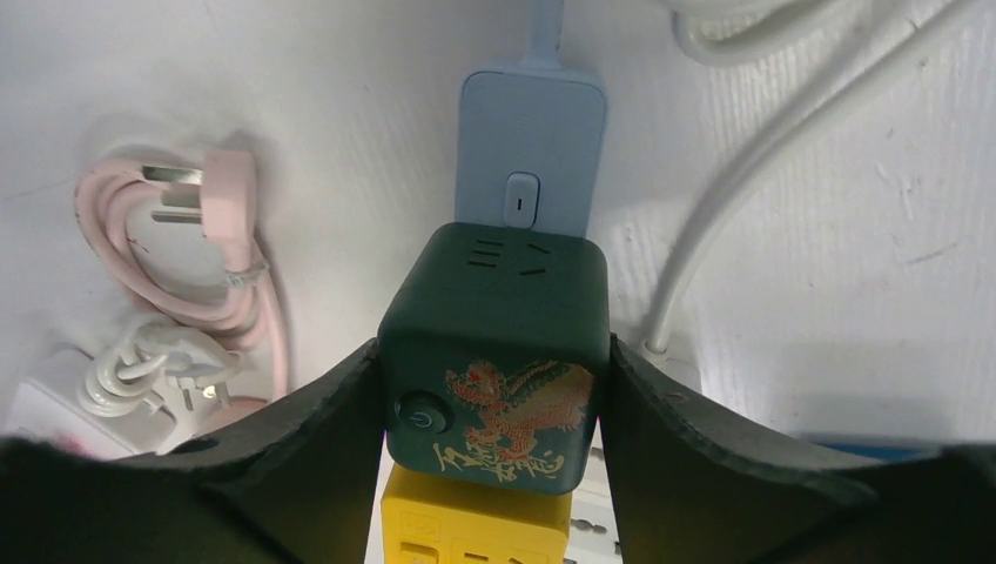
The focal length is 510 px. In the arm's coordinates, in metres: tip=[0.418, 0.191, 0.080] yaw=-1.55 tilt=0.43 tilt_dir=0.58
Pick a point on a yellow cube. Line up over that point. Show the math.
Yellow cube: at (458, 522)
Where the gripper would land: (490, 346)
Error right in the picture ≈ -0.004 m
Error up in the picture ≈ -0.050 m
Picture right, in the arm's axes = (cos(yaw), sin(yaw)) = (cos(-1.55), sin(-1.55)) = (0.021, -1.000)
Picture up, in the arm's axes = (-sin(yaw), cos(yaw)) = (1.000, 0.021)
Move = error right × picture right + error up × picture up = -0.004 × (0.021, -1.000) + (-0.050) × (1.000, 0.021) = (-0.050, 0.003) m
Target = tip + move = (0.418, 0.191) + (-0.050, 0.003) = (0.368, 0.194) m
Length of the move = √((-0.050)² + 0.003²) = 0.050 m
Lined up already (within 0.02 m)? 0.050 ≥ 0.02, so no
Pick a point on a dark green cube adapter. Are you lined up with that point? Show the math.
Dark green cube adapter: at (492, 335)
Where the gripper would land: (490, 346)
Error right in the picture ≈ 0.007 m
Error up in the picture ≈ 0.021 m
Picture right, in the arm's axes = (cos(yaw), sin(yaw)) = (cos(-1.55), sin(-1.55)) = (0.021, -1.000)
Picture up, in the arm's axes = (-sin(yaw), cos(yaw)) = (1.000, 0.021)
Move = error right × picture right + error up × picture up = 0.007 × (0.021, -1.000) + 0.021 × (1.000, 0.021) = (0.021, -0.007) m
Target = tip + move = (0.418, 0.191) + (0.021, -0.007) = (0.439, 0.184) m
Length of the move = √(0.021² + (-0.007)²) = 0.022 m
Lined up (within 0.02 m)? 0.022 ≥ 0.02, so no
